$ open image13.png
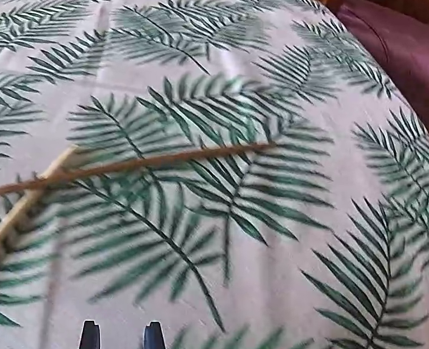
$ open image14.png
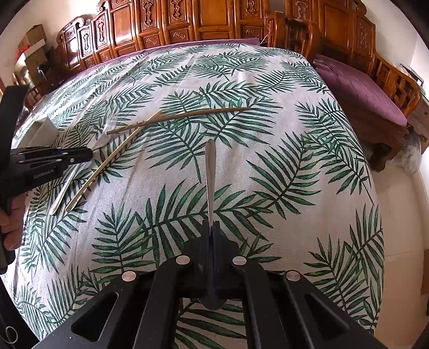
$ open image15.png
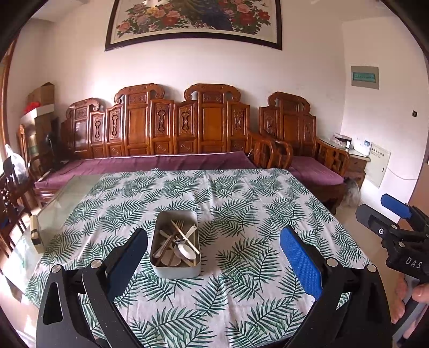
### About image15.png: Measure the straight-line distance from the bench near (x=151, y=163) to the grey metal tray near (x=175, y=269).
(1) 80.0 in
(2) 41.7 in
2

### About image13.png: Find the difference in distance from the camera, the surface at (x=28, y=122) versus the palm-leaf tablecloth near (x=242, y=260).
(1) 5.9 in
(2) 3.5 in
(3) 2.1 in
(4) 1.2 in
3

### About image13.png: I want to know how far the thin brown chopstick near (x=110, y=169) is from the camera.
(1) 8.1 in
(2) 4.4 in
1

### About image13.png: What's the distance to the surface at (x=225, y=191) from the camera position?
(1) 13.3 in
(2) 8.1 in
2

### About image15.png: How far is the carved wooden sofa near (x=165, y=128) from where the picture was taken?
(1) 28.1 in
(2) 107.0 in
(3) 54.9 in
3

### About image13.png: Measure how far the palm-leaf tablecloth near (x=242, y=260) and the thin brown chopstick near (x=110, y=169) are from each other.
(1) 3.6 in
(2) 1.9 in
1

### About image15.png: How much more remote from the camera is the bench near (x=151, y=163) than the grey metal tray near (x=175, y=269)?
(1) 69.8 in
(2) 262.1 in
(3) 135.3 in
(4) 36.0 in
4

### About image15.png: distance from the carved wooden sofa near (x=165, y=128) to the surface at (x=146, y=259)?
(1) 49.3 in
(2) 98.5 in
1

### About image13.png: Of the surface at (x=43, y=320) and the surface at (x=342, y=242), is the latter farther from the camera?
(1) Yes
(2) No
1

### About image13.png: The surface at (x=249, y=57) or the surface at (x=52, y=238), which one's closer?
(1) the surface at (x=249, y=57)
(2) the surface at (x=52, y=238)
2

